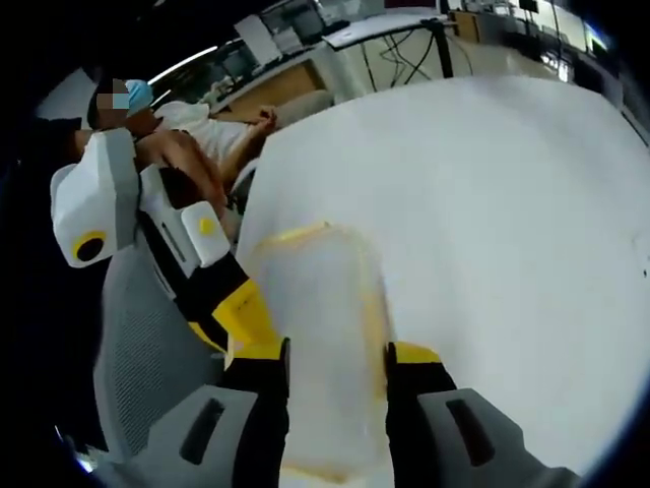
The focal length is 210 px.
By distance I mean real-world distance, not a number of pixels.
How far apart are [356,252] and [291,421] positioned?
18.7 centimetres

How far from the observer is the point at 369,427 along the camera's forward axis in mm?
134

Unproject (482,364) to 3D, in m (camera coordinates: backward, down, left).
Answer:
(-0.122, 0.093, -0.118)

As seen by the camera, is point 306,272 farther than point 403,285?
Yes

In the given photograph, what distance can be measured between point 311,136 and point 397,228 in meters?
0.27

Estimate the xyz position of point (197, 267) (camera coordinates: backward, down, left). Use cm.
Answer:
(-9.2, 1.0, 6.8)

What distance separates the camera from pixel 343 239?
229 mm

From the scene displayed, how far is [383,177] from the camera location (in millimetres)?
246

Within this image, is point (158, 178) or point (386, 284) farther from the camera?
point (386, 284)

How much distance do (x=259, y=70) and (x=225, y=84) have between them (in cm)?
86.6

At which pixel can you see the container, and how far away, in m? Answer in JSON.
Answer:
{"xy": [320, 325], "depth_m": 0.197}

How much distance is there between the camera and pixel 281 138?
1.364 ft

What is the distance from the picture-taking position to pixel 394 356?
0.09 meters

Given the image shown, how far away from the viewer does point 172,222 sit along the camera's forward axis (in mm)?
84

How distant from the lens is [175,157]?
97mm

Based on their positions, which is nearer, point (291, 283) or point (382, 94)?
point (291, 283)

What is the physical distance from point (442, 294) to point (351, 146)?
243mm

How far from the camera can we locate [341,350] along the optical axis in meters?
0.18
